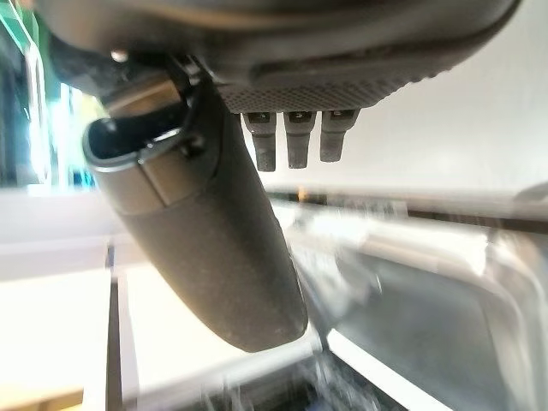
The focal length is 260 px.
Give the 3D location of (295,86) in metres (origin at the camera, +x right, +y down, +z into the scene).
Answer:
(0.006, -0.034, 0.069)

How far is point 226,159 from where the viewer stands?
0.193 feet

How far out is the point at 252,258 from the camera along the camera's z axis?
0.238 ft

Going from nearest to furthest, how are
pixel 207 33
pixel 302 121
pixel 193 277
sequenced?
pixel 207 33 < pixel 193 277 < pixel 302 121

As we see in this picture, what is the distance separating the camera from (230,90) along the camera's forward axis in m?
0.073

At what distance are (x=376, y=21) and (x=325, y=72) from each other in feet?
0.049

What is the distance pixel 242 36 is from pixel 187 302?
7.5cm

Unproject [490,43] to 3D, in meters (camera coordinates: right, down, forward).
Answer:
(0.203, -0.161, 0.239)

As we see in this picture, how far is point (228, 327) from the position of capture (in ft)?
0.290

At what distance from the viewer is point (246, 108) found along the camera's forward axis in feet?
0.294

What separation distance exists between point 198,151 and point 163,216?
1.7 cm

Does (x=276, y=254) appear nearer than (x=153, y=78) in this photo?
No

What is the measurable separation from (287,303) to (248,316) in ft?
0.048

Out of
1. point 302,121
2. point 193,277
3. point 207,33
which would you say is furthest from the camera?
point 302,121

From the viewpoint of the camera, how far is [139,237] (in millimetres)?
68

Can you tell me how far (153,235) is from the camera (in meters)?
0.063

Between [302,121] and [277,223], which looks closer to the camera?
[277,223]

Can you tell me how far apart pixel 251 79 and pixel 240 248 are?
0.042 meters

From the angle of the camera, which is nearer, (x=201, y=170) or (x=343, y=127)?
(x=201, y=170)

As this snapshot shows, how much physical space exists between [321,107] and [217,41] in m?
0.046

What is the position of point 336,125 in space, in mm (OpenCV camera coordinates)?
(32, -45, 132)

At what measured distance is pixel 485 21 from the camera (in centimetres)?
4.8

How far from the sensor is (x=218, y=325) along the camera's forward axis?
0.088 metres
